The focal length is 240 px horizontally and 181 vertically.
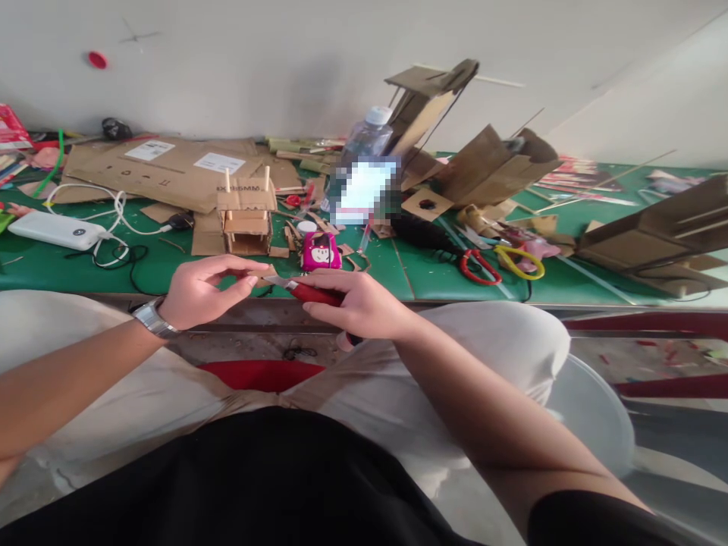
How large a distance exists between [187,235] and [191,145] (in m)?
0.372

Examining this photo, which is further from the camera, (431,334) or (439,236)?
(439,236)

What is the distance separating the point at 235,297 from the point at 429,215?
0.519 meters

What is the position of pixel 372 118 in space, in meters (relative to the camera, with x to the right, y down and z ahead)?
(0.009, -0.291, 0.369)

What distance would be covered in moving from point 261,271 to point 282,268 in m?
0.154

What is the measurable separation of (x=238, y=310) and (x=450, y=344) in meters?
0.919

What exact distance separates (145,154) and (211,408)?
2.361 ft

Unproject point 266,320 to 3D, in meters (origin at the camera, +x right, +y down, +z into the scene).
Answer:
(-0.415, 0.283, 0.985)

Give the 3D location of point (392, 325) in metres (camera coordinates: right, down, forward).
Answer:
(0.024, 0.069, 0.265)

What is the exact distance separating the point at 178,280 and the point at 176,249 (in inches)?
8.16

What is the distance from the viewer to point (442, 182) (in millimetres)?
721

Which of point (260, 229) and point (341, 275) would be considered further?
point (260, 229)

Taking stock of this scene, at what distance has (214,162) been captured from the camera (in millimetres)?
474

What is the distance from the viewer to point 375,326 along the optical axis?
10.14 inches

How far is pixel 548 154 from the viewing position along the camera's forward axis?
60.0cm

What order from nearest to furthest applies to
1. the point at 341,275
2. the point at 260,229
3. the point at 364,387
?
the point at 341,275 → the point at 260,229 → the point at 364,387

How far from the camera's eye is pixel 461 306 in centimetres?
48.1

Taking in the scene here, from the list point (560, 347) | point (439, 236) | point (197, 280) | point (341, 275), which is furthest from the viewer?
point (439, 236)

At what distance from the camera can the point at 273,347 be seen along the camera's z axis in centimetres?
95.6

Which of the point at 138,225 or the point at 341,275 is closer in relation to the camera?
the point at 341,275

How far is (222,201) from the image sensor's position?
26.8 centimetres

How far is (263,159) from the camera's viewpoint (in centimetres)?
55.0

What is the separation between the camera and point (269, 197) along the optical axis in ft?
0.982
